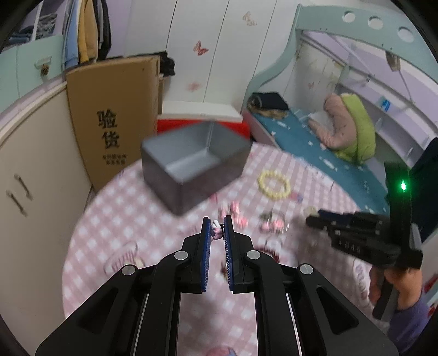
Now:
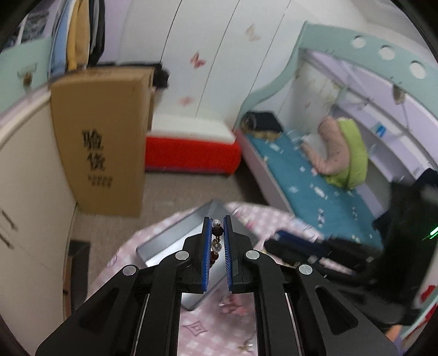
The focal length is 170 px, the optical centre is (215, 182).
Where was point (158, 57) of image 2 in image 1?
[163, 47]
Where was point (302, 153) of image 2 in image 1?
[310, 130]
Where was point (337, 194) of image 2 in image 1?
[348, 167]
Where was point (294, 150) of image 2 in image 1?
[302, 127]
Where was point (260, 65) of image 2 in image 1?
[260, 48]
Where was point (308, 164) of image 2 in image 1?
[316, 140]
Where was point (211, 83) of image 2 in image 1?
[215, 68]
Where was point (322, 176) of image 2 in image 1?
[331, 150]
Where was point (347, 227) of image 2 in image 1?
[360, 198]
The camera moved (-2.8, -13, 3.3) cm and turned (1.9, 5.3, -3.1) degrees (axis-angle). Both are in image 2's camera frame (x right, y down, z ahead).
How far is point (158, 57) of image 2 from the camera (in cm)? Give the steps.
Match in image 1: (163, 47)
Lens distortion: too large to triangulate
Depth by eye ≈ 94.8 cm
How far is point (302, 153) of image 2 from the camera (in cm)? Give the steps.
Match in image 1: (310, 130)
Lens distortion: too large to triangulate
Depth by eye ≈ 149.6 cm
